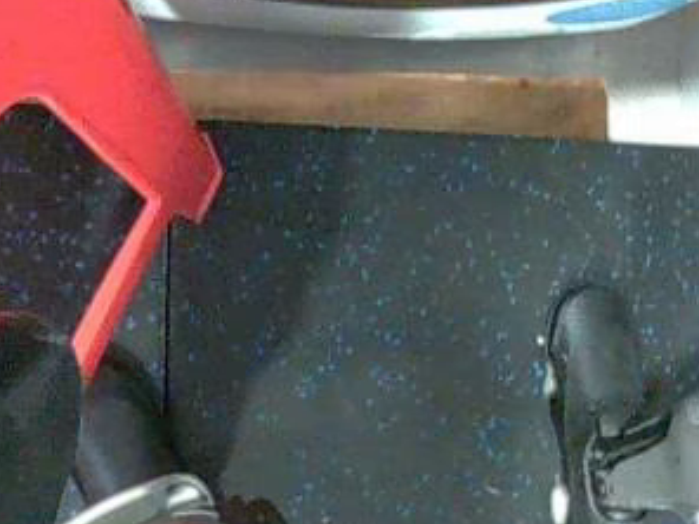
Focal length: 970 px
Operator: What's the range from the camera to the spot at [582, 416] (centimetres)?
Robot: Seen from the camera, the spot at [582, 416] lies at a depth of 67.9cm.
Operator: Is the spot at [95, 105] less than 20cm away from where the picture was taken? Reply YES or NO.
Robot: NO
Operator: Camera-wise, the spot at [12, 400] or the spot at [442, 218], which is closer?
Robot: In the comparison between the spot at [12, 400] and the spot at [442, 218], the closer to the camera is the spot at [12, 400].
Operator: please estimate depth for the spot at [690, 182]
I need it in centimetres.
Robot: From where the picture was taken, the spot at [690, 182] is about 72.5cm away.
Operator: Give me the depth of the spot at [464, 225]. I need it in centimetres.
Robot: Seen from the camera, the spot at [464, 225] lies at a depth of 68.8cm.
